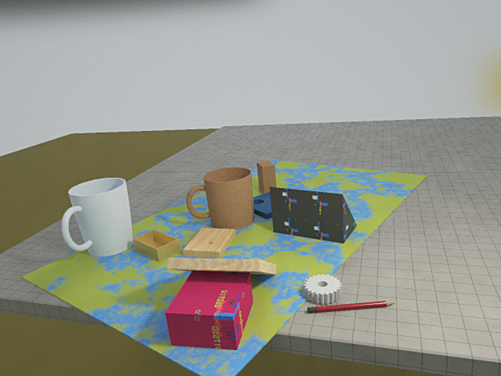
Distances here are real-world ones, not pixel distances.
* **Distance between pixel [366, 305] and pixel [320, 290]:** 6 cm
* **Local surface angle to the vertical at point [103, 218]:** 4°
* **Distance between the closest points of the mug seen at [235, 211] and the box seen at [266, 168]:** 10 cm
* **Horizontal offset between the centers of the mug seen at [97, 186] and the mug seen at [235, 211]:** 22 cm
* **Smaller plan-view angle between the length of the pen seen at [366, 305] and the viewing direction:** 88°
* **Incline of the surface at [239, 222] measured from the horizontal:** 88°
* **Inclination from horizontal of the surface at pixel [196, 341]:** 90°
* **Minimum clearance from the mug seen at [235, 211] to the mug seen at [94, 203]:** 10 cm
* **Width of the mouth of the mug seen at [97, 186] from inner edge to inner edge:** 9 cm
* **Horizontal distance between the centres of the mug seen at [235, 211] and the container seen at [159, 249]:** 15 cm
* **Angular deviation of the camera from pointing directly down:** 71°
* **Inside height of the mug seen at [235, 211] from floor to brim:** 9 cm
